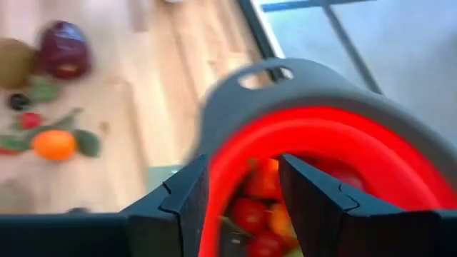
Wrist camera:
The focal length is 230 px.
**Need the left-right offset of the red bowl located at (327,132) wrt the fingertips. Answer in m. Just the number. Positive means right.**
+0.065

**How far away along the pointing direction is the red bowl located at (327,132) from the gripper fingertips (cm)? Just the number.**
6.5

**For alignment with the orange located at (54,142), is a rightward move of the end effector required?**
no

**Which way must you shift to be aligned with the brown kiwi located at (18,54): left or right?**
left

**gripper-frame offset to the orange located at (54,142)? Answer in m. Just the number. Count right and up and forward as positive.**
[-0.223, -0.061, +0.164]

